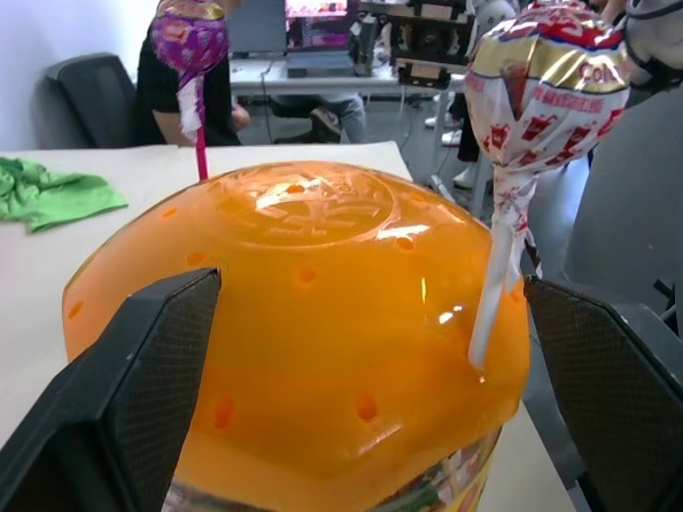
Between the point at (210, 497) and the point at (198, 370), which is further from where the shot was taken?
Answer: the point at (210, 497)
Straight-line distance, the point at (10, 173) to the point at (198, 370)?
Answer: about 0.751 meters
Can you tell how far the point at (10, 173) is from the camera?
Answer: about 0.661 meters
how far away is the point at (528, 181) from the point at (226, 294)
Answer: about 0.073 meters
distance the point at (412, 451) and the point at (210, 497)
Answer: about 0.052 meters
